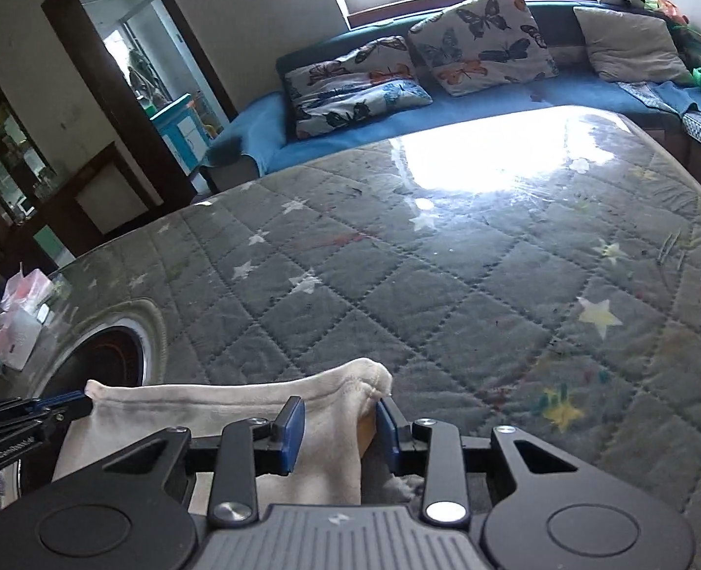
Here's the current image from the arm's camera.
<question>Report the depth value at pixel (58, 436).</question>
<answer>10.1 in</answer>
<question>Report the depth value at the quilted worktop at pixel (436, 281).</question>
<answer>9.0 in</answer>
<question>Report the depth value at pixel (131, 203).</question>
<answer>92.1 in</answer>
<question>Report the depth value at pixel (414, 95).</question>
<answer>54.0 in</answer>
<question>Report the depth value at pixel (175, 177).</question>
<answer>95.4 in</answer>
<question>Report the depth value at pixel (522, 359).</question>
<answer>6.7 in</answer>
